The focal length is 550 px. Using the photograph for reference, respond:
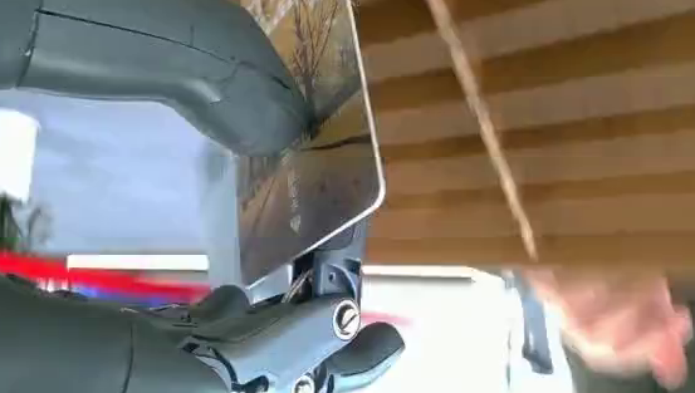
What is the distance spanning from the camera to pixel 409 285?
557.4 centimetres

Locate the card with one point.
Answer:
[311,97]

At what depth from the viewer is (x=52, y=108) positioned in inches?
98.43

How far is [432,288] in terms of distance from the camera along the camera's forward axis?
5.440m

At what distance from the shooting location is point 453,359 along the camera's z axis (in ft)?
16.784

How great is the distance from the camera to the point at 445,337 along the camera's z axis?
5.218m

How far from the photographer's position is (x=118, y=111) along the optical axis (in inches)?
97.50
